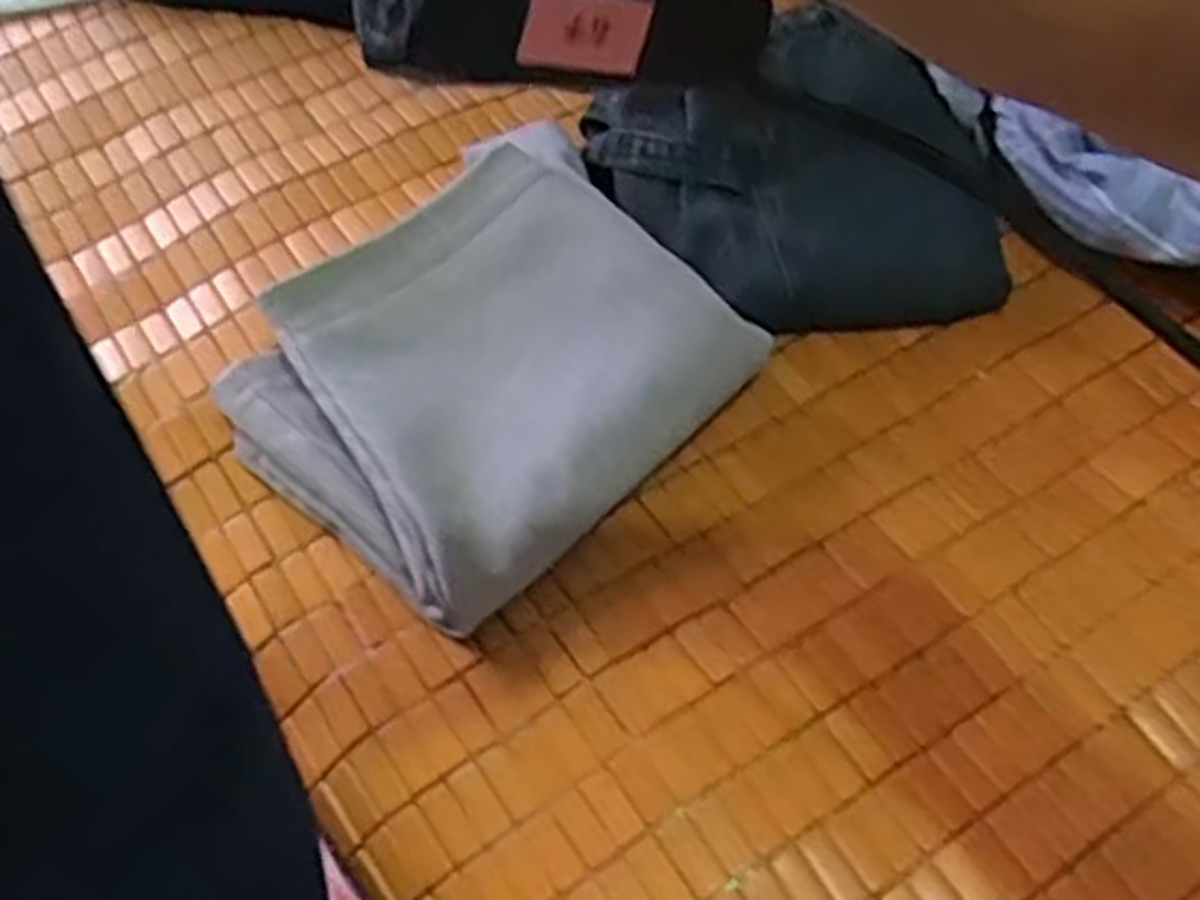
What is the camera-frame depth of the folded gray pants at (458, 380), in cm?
63.9
